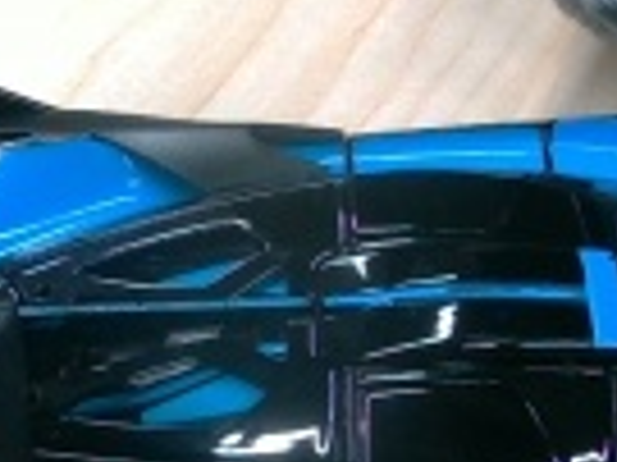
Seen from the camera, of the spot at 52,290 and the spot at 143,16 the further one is the spot at 143,16.
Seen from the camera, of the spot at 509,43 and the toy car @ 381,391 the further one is the spot at 509,43.
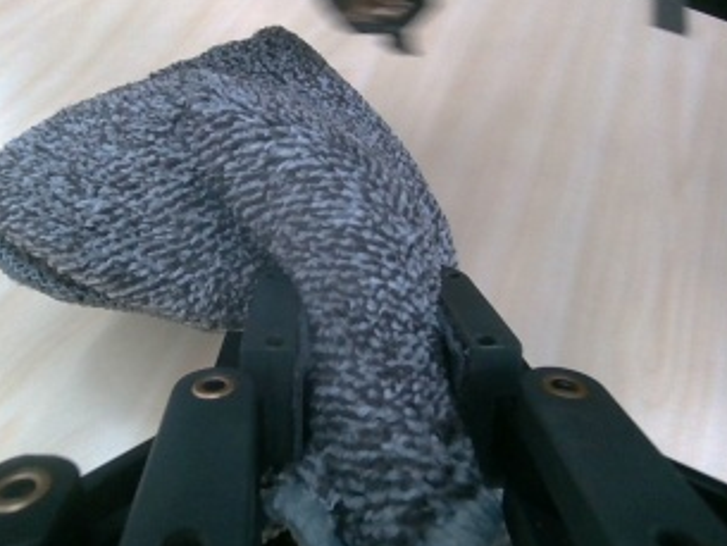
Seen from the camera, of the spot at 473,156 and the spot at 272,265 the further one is the spot at 473,156.
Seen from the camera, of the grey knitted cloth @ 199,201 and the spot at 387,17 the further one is the spot at 387,17.
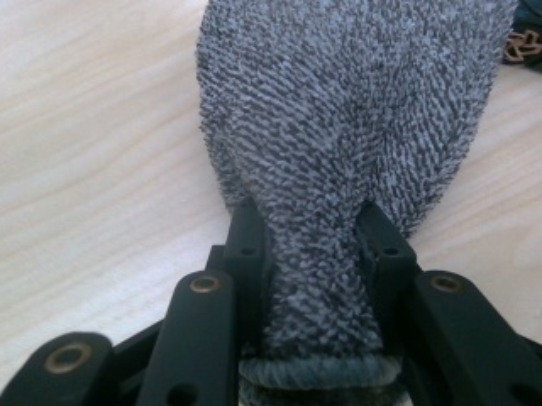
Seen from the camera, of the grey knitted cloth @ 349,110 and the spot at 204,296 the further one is the grey knitted cloth @ 349,110.
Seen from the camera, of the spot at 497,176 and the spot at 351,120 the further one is the spot at 497,176.
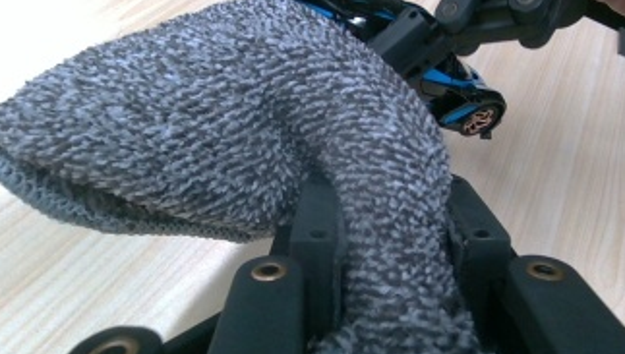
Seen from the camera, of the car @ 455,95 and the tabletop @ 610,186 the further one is the tabletop.
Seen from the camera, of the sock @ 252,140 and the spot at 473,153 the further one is the spot at 473,153.
